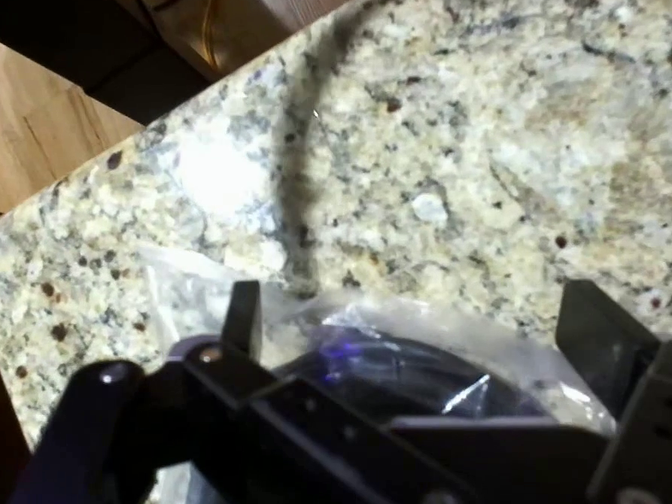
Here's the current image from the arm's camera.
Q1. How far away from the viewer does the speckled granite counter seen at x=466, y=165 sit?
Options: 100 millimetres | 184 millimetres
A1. 184 millimetres

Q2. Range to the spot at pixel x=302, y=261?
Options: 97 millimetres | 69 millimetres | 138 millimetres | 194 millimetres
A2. 194 millimetres

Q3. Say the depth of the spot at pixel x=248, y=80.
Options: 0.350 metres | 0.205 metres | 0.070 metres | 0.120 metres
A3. 0.205 metres

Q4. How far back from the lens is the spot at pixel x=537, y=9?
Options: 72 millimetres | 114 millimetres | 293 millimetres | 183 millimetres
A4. 183 millimetres

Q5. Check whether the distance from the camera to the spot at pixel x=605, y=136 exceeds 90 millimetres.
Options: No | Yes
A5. Yes

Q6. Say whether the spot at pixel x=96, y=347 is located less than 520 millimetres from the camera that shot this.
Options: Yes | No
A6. Yes

